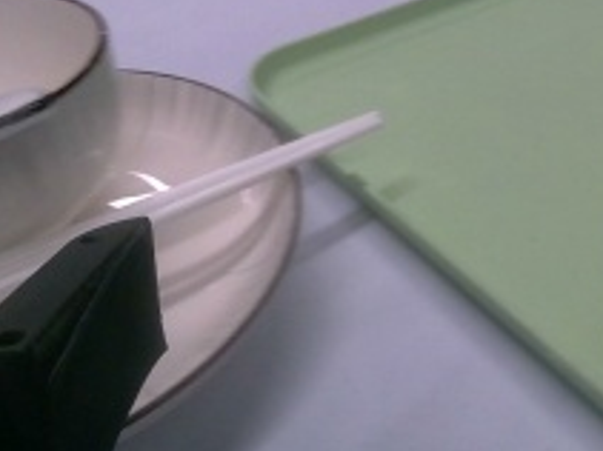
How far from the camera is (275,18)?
0.363m

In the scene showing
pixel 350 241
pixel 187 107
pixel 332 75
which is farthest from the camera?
pixel 332 75

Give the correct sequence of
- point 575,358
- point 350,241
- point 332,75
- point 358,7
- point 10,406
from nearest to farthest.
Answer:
point 10,406
point 575,358
point 350,241
point 332,75
point 358,7

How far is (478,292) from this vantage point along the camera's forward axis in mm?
194

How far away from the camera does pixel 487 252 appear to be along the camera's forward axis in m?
0.214

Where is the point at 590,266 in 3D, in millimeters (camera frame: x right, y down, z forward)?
(99, 14, 207)

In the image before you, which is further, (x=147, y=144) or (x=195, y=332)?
(x=147, y=144)

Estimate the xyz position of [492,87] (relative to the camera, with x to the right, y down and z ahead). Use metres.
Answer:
(0.092, -0.066, 0.290)

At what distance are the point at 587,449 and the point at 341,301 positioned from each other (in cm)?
8.4

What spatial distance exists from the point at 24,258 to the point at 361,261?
4.23 inches

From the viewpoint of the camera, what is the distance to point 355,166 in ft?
0.826

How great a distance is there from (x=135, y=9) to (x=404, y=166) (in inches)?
8.72

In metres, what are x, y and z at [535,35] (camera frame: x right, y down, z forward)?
(0.126, -0.102, 0.325)

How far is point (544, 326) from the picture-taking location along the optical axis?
19.0 cm

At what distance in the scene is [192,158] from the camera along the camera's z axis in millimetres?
248

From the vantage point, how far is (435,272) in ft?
0.698

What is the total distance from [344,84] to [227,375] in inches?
6.44

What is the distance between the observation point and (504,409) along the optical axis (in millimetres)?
174

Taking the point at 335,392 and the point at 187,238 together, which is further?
the point at 187,238

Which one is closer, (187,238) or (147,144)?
(187,238)

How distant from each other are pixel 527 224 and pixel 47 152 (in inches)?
6.36

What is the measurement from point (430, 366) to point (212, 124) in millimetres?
125

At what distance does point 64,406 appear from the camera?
0.069 metres
